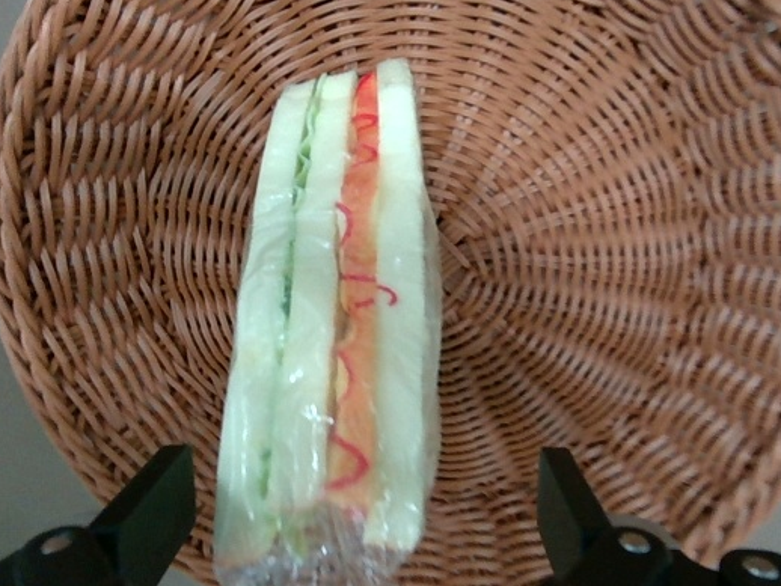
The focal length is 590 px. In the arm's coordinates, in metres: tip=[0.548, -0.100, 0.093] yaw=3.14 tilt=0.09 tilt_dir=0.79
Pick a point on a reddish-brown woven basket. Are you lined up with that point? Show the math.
Reddish-brown woven basket: at (652, 201)
Going straight down, the gripper lands at: (370, 455)
Offset right in the picture ≈ 0.098 m
Offset up in the picture ≈ 0.063 m
Picture right, in the arm's axes = (cos(yaw), sin(yaw)) = (cos(3.14), sin(3.14)) = (-1.000, 0.002)
Picture up, in the arm's axes = (-sin(yaw), cos(yaw)) = (-0.002, -1.000)
Move = offset right * picture right + offset up * picture up = 0.098 * (-1.000, 0.002) + 0.063 * (-0.002, -1.000) = (-0.098, -0.063) m
New position = tip + move = (0.548, -0.100) + (-0.098, -0.063) = (0.450, -0.163) m
Distance to move = sqrt((-0.098)^2 + (-0.063)^2) = 0.117 m
Lined up (within 0.02 m)? 0.117 >= 0.02, so no
